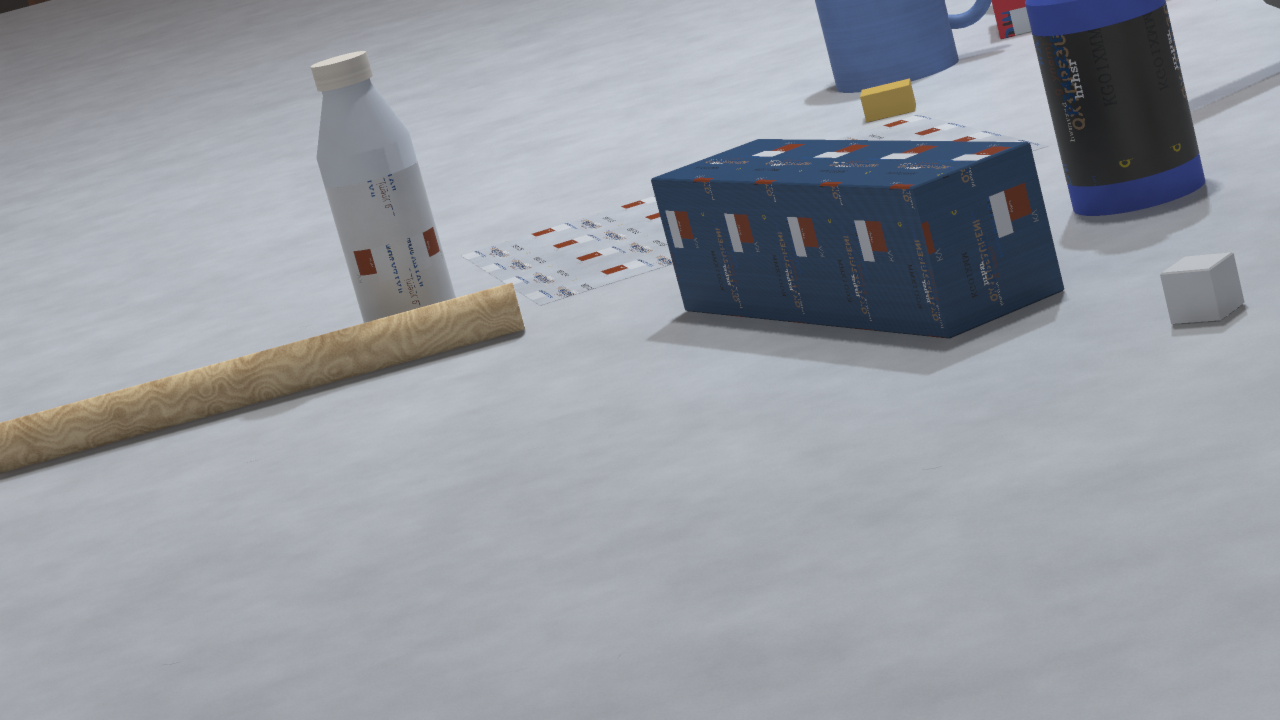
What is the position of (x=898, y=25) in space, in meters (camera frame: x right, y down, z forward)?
(0.169, -0.218, 2.009)

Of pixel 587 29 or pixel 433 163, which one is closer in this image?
pixel 433 163

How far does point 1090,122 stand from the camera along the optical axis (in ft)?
4.849

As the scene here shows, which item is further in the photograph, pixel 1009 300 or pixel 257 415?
pixel 257 415

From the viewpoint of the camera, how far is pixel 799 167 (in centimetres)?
143.5

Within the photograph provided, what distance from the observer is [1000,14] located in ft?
6.837

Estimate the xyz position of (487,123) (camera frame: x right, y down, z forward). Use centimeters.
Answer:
(-11.6, -18.0, 233.7)

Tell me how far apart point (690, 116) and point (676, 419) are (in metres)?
0.814

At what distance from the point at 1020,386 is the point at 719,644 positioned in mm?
259

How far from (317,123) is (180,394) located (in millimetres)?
1060

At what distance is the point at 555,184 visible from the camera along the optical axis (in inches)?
78.35

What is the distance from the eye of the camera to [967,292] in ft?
4.395

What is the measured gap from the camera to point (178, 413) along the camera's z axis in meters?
1.564

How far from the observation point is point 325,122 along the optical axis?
5.237 ft

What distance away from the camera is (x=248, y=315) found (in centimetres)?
182.4

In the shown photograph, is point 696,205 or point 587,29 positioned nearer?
point 696,205

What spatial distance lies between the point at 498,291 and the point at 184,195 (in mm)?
868
